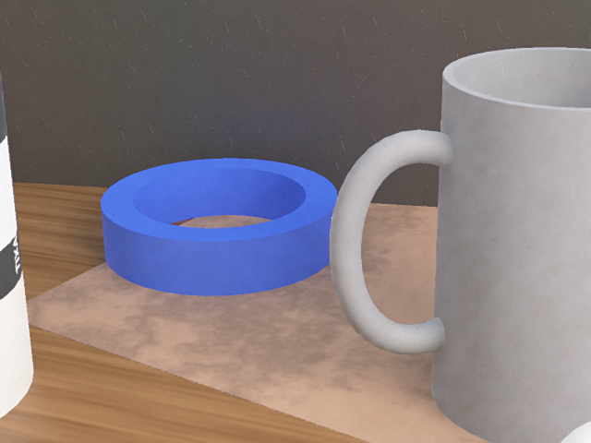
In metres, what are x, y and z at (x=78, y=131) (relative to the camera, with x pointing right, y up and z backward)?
(-0.109, 0.045, -0.570)

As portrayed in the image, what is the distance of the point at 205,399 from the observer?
38.3 cm

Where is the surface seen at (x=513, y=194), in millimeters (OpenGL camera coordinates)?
(63, 8, -323)

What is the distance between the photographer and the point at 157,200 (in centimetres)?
52.1

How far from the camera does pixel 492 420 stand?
1.156 ft

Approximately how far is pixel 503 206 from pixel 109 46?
0.282 m

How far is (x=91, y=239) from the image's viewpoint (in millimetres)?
515

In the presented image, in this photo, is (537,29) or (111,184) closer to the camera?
(537,29)

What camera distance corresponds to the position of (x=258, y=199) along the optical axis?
53.4 centimetres

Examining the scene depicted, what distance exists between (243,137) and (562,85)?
8.23 inches

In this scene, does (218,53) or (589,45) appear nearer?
(589,45)

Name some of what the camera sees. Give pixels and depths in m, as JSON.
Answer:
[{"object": "mug", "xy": [494, 245], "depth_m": 0.332}]

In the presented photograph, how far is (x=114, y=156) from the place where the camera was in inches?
22.49

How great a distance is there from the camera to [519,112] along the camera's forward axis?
1.031ft

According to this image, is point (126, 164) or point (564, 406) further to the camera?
point (126, 164)

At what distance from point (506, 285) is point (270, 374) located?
10.2cm

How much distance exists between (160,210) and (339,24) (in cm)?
12.0

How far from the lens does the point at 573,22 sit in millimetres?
503
